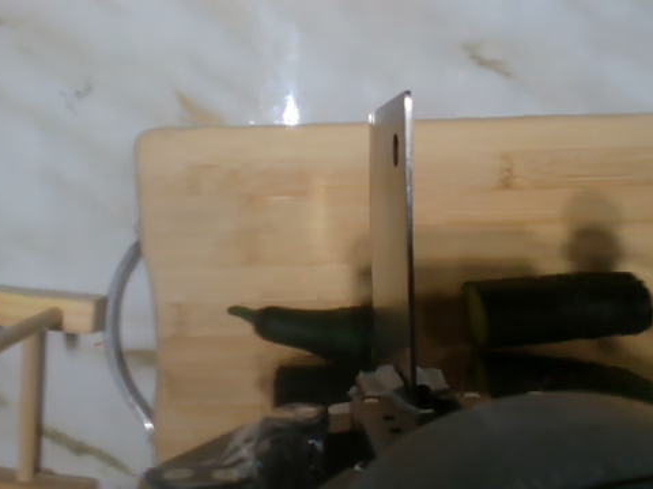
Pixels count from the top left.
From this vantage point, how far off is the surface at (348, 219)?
Somewhere near 13.4 inches.
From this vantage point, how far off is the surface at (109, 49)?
Somewhere near 13.9 inches.
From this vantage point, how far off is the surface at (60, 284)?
Somewhere near 14.2 inches.
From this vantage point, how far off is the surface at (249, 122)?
Somewhere near 14.0 inches.
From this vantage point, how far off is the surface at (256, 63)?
Somewhere near 13.9 inches.
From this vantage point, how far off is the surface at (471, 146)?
Somewhere near 13.4 inches.
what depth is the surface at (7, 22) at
Its depth is about 13.8 inches.
